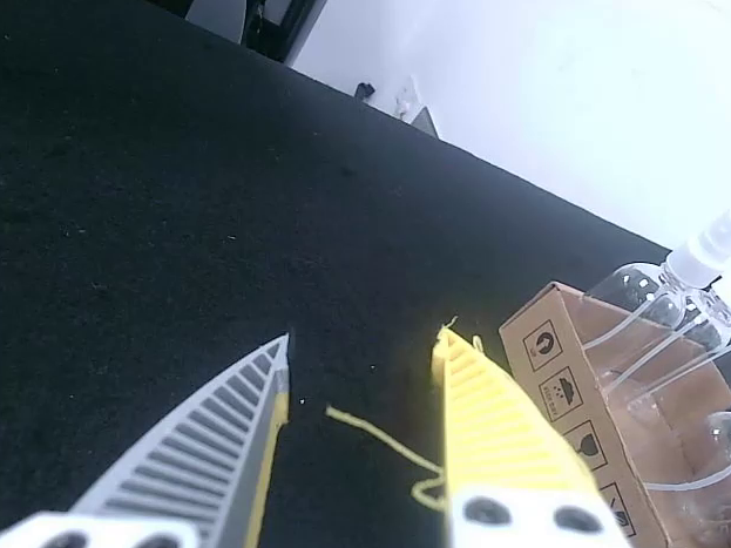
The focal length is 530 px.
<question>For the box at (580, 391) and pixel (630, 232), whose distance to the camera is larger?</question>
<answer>pixel (630, 232)</answer>
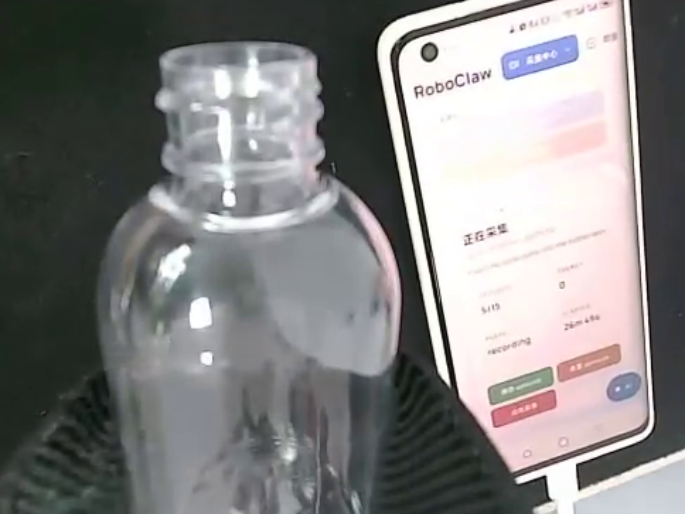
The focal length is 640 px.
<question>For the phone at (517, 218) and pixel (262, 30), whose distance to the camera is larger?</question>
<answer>phone at (517, 218)</answer>
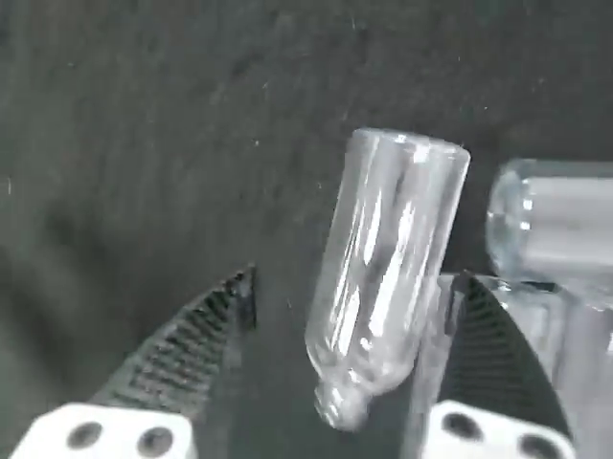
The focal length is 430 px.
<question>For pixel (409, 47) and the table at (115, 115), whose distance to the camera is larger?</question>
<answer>table at (115, 115)</answer>
